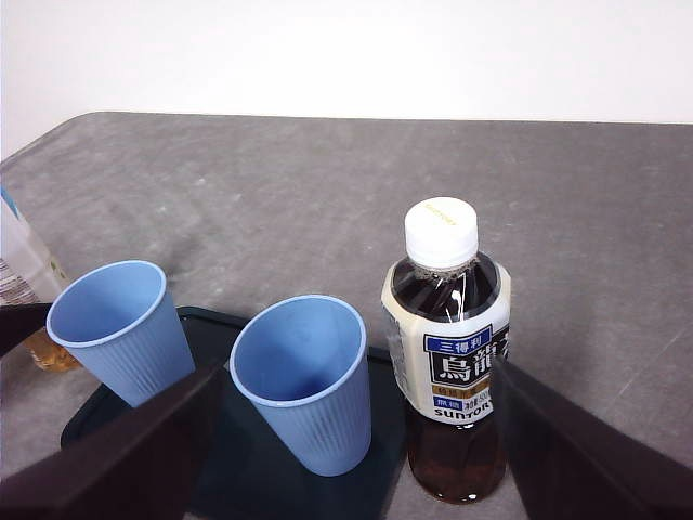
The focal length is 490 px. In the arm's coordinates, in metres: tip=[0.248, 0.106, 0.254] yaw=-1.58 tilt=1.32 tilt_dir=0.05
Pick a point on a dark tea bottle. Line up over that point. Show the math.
Dark tea bottle: pixel (449, 347)
Where the gripper would land: below the image
Offset right in the image ≈ 0.027 m
Offset up in the image ≈ 0.067 m
Image right, in the arm's axes = (cos(yaw), sin(yaw)) = (cos(-1.58), sin(-1.58)) = (-0.009, -1.000)
Image up, in the arm's axes = (-sin(yaw), cos(yaw)) = (1.000, -0.009)
Move = offset right × image right + offset up × image up = 0.027 × (-0.009, -1.000) + 0.067 × (1.000, -0.009) = (0.067, -0.028) m
Target = tip + move = (0.248, 0.106) + (0.067, -0.028) = (0.315, 0.078) m
Distance to move = √(0.067² + (-0.028)²) = 0.073 m
Lined up before the move (within 0.02 m)? 0.073 ≥ 0.02, so no
